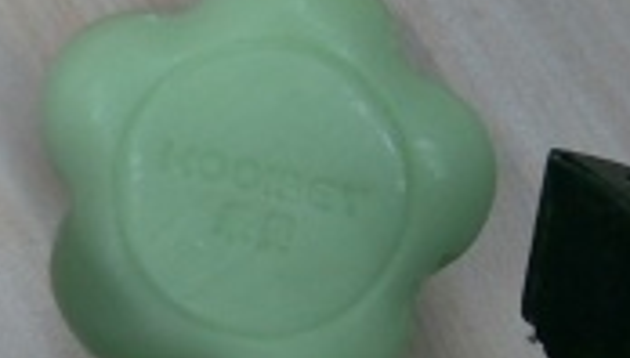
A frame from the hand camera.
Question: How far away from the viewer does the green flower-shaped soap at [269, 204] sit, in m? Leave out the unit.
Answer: 0.102

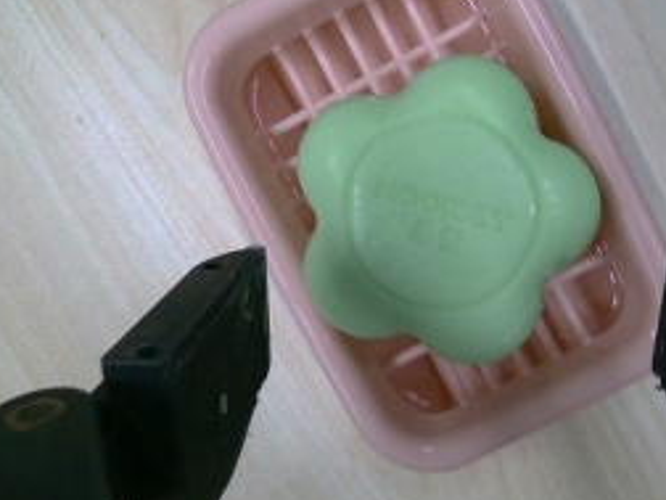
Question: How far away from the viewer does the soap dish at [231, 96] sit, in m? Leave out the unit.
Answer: 0.144

